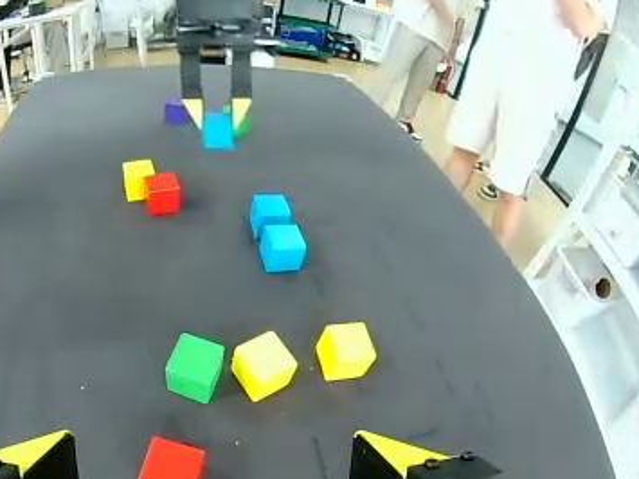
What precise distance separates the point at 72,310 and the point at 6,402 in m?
0.091

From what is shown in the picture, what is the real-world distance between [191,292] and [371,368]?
0.155 meters

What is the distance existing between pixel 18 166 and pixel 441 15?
204.3cm

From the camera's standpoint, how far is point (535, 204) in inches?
101.64

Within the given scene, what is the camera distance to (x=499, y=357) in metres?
0.330

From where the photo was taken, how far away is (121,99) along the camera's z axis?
534 mm

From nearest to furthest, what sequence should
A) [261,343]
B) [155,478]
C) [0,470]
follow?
1. [0,470]
2. [155,478]
3. [261,343]

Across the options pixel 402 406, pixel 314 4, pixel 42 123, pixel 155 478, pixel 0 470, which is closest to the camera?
pixel 0 470

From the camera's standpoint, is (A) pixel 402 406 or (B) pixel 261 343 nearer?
(B) pixel 261 343

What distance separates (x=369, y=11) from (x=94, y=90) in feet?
14.342

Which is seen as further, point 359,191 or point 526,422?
point 359,191

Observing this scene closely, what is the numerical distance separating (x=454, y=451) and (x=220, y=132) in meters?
0.371

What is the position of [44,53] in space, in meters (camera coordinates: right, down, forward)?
(-1.848, -1.497, 2.010)

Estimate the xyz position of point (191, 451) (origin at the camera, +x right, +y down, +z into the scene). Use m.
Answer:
(-0.064, 0.112, 0.171)

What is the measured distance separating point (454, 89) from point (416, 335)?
467.4 cm

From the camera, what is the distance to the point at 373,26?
411.6 cm

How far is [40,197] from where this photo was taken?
1.070 ft

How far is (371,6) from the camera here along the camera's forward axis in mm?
3921

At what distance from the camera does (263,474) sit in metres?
0.199

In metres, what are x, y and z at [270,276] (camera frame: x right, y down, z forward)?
(-0.042, 0.032, 0.324)

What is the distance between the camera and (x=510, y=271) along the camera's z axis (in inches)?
17.48

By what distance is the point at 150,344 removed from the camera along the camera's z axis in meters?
0.243

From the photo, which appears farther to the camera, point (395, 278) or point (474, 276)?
point (474, 276)
